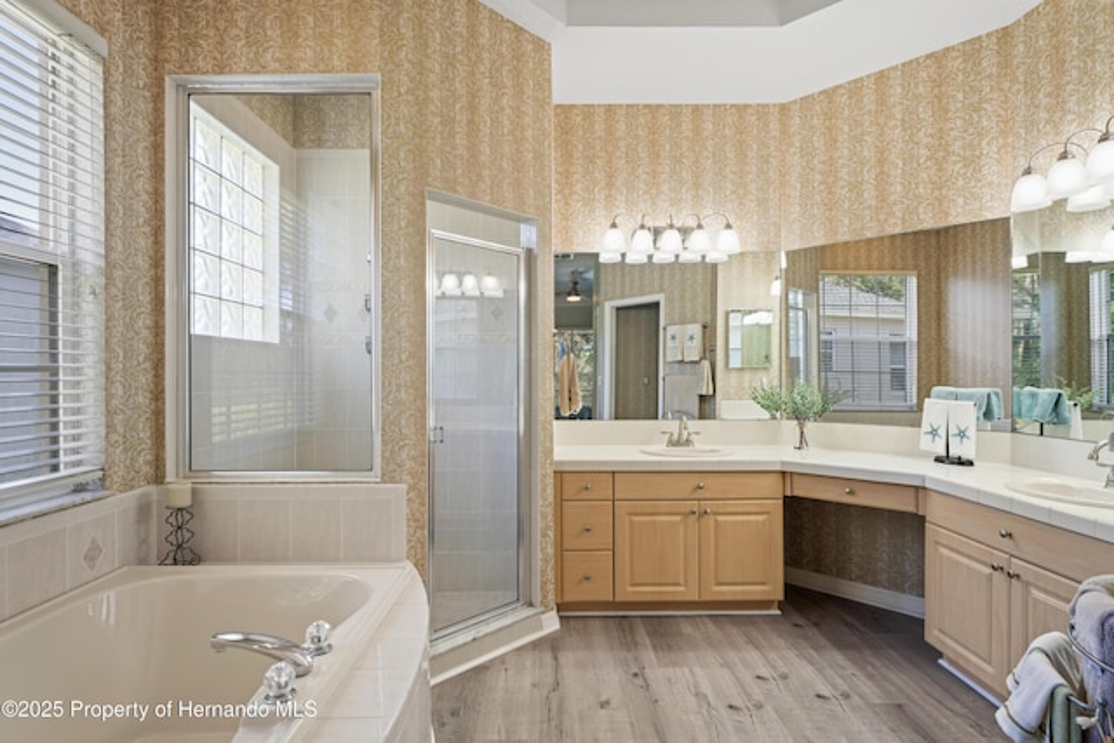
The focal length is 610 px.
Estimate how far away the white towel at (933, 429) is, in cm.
291.4
